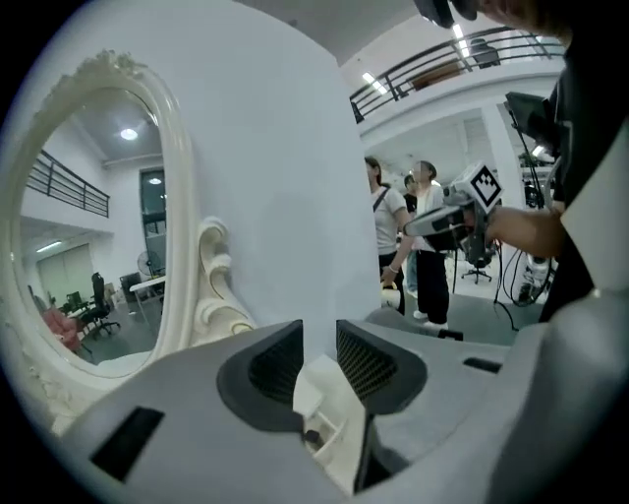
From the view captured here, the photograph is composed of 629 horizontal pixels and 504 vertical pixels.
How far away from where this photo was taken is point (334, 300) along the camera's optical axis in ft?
1.446

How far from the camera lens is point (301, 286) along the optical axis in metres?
0.366

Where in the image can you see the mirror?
[97,227]

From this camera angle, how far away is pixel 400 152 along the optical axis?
270.0 cm

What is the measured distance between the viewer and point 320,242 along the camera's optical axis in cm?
40.0

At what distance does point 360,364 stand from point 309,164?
0.422 m

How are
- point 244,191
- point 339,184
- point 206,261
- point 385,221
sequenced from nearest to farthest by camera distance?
point 206,261, point 244,191, point 339,184, point 385,221

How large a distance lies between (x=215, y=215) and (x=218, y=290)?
13.9 cm

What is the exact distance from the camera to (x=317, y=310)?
401mm

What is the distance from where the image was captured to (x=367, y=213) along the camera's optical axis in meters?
0.535

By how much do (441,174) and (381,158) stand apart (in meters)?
1.951

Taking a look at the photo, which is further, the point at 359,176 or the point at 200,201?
the point at 359,176

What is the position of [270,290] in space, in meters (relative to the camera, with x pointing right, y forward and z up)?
(-0.104, 0.317, -0.091)

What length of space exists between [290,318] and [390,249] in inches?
32.19

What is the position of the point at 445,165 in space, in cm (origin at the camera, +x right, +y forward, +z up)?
(334.2, 282.1, 219.3)

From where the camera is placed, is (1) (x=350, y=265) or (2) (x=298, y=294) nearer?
(2) (x=298, y=294)

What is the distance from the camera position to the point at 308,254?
0.376 m

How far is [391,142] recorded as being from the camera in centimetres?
229.4
